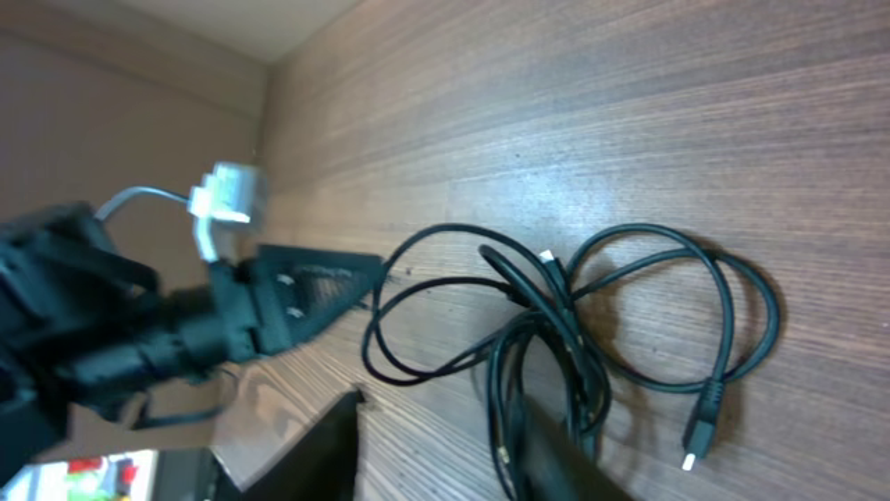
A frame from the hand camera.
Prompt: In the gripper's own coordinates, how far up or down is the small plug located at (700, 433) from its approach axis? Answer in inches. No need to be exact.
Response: 5 in down

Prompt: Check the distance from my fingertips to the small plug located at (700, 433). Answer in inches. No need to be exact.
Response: approx. 8 in

